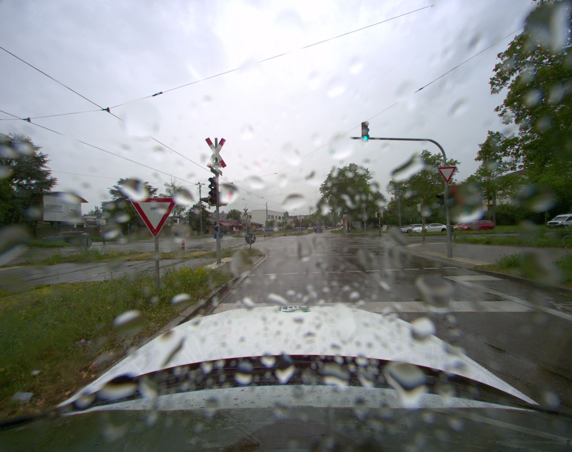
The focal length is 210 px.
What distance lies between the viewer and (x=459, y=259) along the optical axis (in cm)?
862

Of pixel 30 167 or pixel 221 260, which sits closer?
pixel 221 260

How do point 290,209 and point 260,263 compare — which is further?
point 290,209

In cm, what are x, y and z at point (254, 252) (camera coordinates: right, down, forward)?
(-186, 145, 1121)

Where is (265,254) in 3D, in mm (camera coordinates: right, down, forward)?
(-1300, 1534, 11162)

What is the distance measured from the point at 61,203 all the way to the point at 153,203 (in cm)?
5772

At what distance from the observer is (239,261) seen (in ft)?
30.5

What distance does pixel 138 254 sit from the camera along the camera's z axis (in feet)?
42.8

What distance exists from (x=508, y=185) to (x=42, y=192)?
79550mm

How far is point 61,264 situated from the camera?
985 centimetres

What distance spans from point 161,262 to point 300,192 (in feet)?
91.7

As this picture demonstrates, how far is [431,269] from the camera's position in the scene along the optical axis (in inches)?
280

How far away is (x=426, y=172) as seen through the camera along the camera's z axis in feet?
121

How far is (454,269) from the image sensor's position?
23.2ft

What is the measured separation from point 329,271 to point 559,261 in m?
6.21

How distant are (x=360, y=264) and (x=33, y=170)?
54.3 meters

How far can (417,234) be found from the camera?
2393 cm

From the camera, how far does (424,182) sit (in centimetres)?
3740

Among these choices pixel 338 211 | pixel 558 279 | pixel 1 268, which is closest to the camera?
pixel 558 279

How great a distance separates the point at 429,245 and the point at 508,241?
3.80 metres

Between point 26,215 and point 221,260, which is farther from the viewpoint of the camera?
point 26,215

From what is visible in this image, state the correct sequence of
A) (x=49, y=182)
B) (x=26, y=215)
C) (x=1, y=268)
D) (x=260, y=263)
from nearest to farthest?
(x=260, y=263), (x=1, y=268), (x=26, y=215), (x=49, y=182)

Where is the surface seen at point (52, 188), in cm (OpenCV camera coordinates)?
(-4345, -661, 3918)
